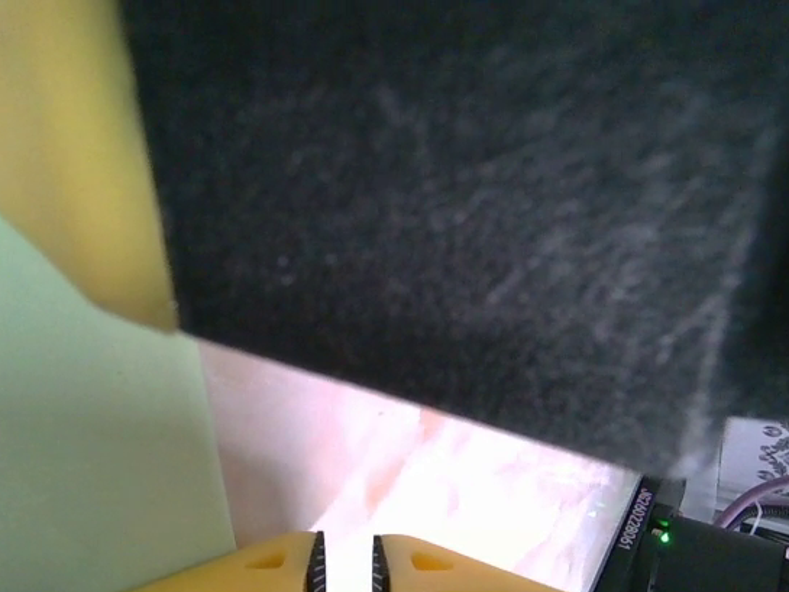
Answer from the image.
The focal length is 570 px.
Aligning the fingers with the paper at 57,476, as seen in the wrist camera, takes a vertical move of 30 millimeters up.
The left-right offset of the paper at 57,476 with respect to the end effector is 34 millimeters to the left.
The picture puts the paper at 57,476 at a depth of 66 millimeters.
